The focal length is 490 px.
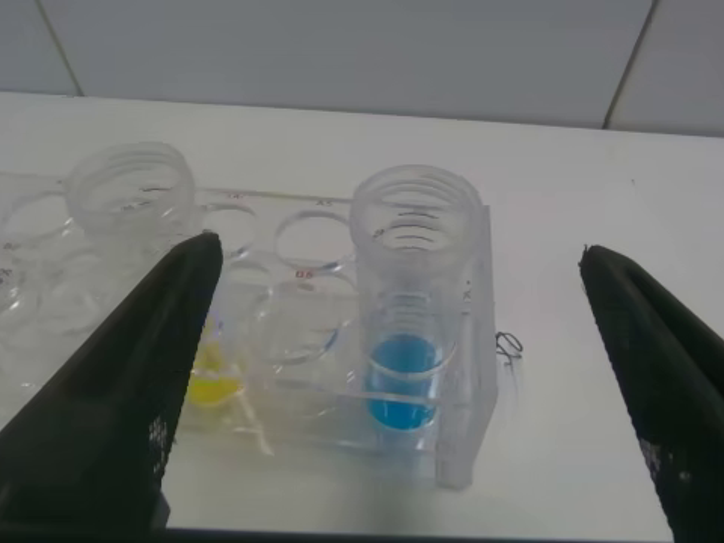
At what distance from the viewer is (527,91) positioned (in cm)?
33.6

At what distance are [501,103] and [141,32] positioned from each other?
0.259 m

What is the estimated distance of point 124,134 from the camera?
1.159 feet

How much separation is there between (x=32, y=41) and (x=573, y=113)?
397mm

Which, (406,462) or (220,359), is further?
(406,462)

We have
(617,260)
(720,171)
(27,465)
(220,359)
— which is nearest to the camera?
(27,465)

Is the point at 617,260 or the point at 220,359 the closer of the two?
the point at 617,260

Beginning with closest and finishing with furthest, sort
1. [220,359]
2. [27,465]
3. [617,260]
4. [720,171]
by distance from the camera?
[27,465]
[617,260]
[220,359]
[720,171]

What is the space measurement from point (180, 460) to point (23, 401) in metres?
0.079

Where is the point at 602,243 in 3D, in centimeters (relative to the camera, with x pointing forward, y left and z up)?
(27.3, -13.5, 1.6)

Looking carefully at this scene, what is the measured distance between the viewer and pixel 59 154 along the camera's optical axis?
33.9 cm

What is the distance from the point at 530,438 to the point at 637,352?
0.120 metres

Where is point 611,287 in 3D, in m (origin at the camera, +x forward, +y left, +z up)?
(0.105, -0.053, -0.003)

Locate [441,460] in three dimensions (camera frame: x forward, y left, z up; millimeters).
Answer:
(194, -32, -75)

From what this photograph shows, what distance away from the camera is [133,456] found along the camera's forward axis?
7.5 cm

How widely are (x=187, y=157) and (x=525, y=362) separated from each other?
25.3cm

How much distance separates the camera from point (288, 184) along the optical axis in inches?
12.28

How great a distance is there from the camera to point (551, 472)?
19.1 cm

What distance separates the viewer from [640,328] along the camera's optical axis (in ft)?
0.306

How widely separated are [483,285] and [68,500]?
21.7 centimetres

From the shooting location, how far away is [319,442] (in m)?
0.199

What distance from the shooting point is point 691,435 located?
0.255ft

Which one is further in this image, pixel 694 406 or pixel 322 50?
pixel 322 50
